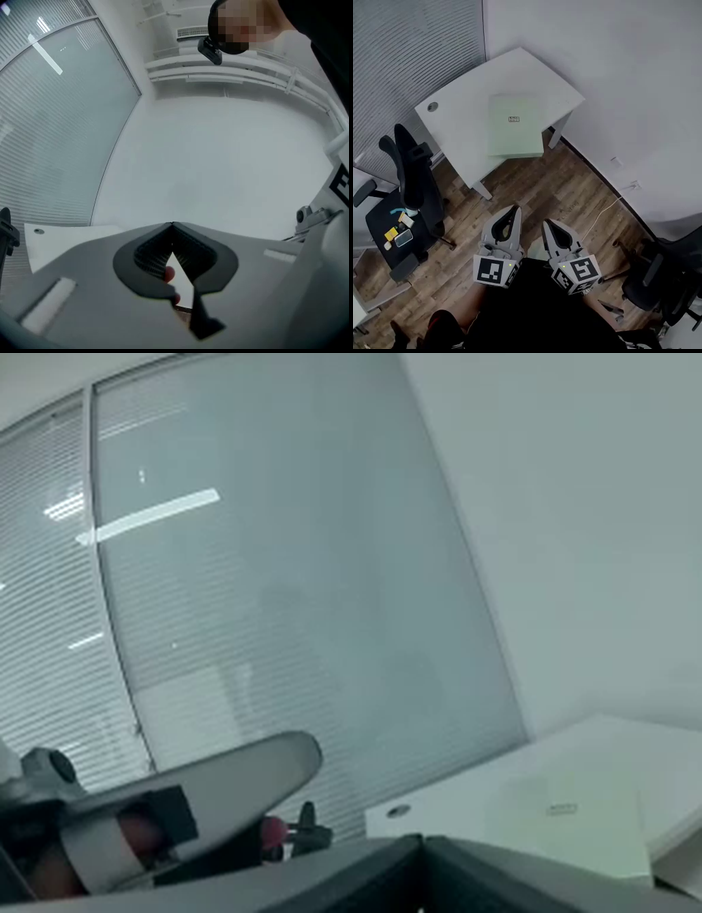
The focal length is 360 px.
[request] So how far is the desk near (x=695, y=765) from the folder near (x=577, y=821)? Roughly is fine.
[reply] About 32 centimetres, straight-line.
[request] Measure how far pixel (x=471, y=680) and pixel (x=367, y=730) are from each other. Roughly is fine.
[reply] 36 centimetres or so.
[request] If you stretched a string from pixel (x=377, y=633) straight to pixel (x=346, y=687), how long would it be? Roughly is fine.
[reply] I'd say 18 centimetres.
